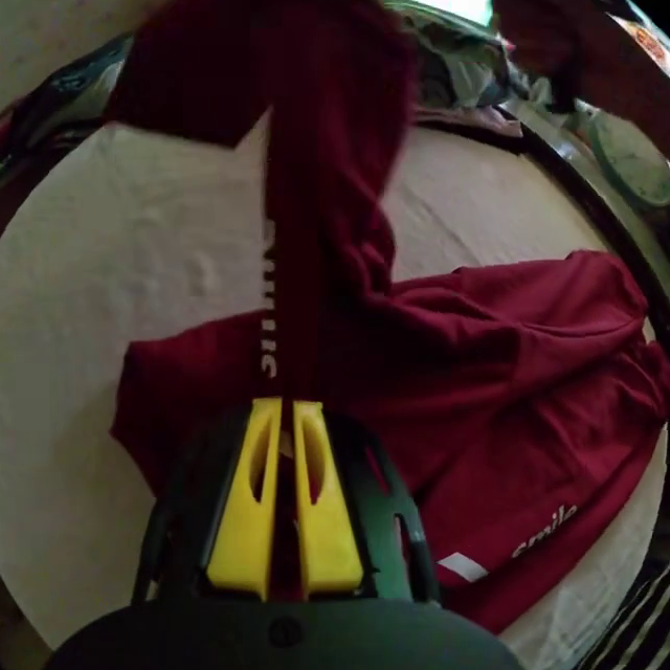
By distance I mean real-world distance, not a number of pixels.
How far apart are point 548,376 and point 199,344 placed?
24.8 centimetres

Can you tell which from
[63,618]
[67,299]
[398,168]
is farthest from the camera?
[398,168]

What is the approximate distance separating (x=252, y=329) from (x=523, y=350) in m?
0.19

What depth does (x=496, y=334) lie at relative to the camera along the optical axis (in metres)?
0.19

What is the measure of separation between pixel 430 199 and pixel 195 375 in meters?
0.29

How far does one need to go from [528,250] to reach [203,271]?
341 mm

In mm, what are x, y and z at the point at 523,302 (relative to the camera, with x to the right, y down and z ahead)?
(174, -38, 247)

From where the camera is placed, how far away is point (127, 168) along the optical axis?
0.826 ft

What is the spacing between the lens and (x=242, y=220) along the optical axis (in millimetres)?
232

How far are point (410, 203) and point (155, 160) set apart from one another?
272 millimetres

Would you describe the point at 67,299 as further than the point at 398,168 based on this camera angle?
No

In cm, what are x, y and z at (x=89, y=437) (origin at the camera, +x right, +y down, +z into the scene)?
(-15.4, 5.7, 13.4)

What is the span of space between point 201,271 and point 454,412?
0.20 metres

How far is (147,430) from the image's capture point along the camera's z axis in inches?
5.15

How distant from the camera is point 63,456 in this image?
0.12m

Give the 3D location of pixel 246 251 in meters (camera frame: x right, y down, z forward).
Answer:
(-0.065, -0.066, 0.217)

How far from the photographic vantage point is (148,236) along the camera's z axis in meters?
0.21

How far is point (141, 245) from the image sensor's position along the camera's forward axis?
205mm

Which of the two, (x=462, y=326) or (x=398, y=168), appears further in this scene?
(x=398, y=168)

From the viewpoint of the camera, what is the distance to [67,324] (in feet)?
0.54

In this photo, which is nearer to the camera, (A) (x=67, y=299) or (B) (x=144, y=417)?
(B) (x=144, y=417)

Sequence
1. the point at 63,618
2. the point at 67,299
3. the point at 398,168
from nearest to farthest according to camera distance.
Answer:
the point at 63,618
the point at 67,299
the point at 398,168

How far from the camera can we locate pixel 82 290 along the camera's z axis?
0.18m
